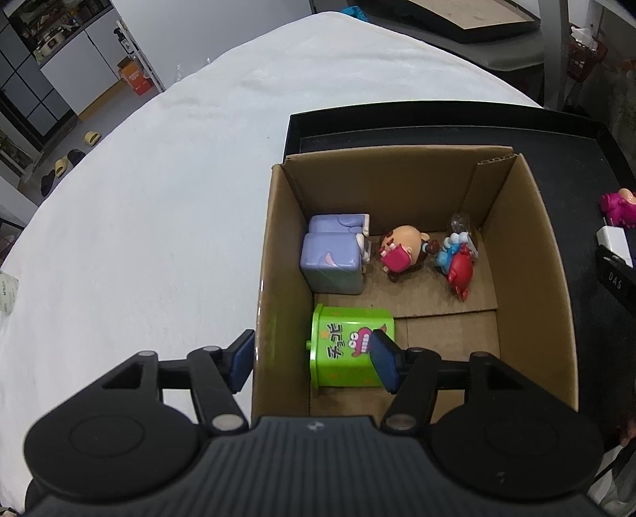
### Locate the green box with one point.
x=346, y=342

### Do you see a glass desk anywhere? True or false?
false

### Which is nearer to the camera, would you say: the surface at x=386, y=286 or the surface at x=450, y=102?
surface at x=386, y=286

### At which pixel can you see a lilac block, and how far away, in cm?
x=332, y=259, 18.1 cm

### Is there a cardboard box in view? True or false?
true

